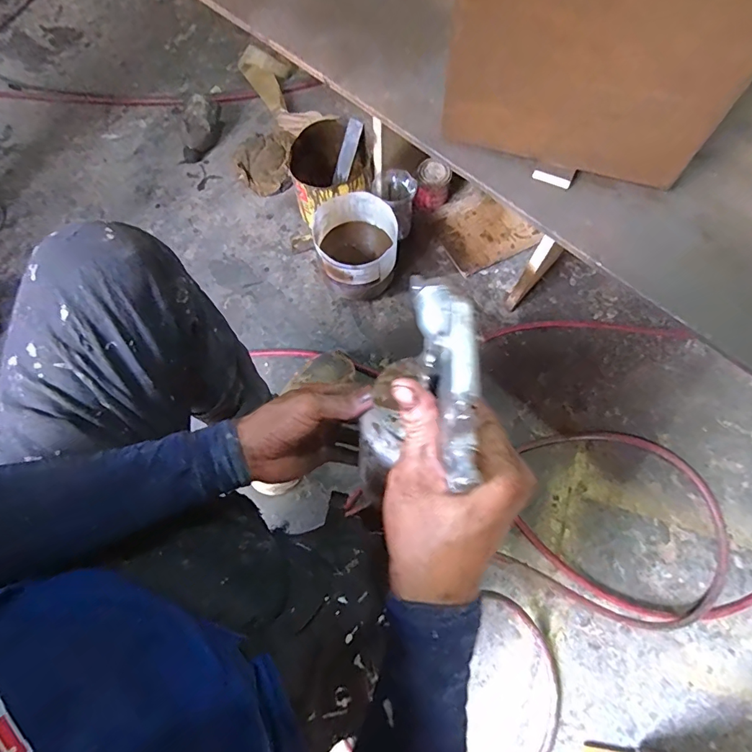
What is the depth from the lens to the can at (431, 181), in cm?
92.0
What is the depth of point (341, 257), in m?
0.78
